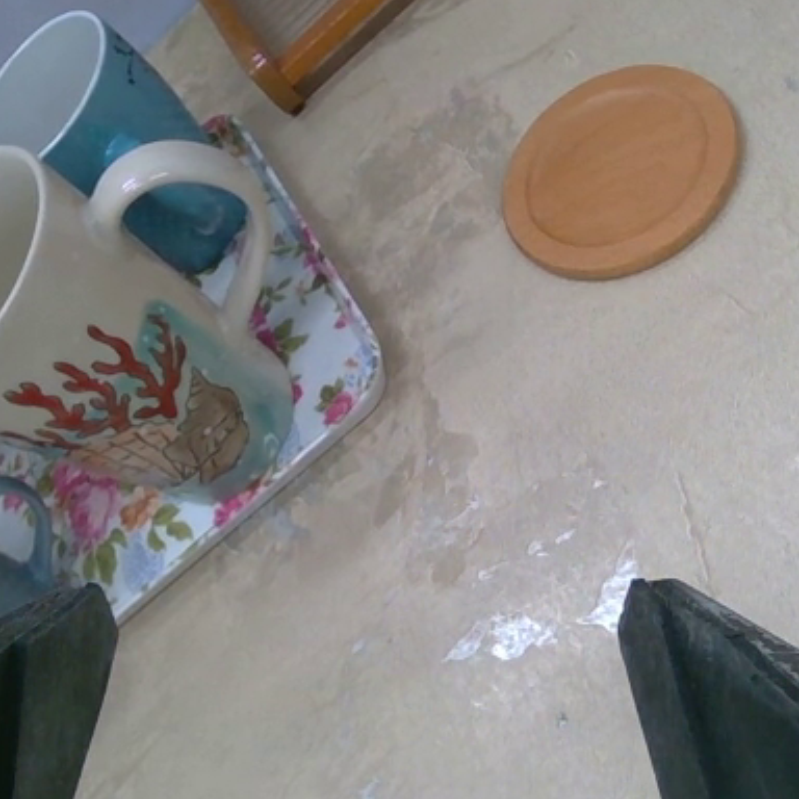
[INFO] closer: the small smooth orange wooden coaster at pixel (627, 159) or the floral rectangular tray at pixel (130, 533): the small smooth orange wooden coaster
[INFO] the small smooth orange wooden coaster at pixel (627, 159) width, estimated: 0.09 m
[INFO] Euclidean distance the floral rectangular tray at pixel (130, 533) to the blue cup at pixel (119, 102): 0.18 m
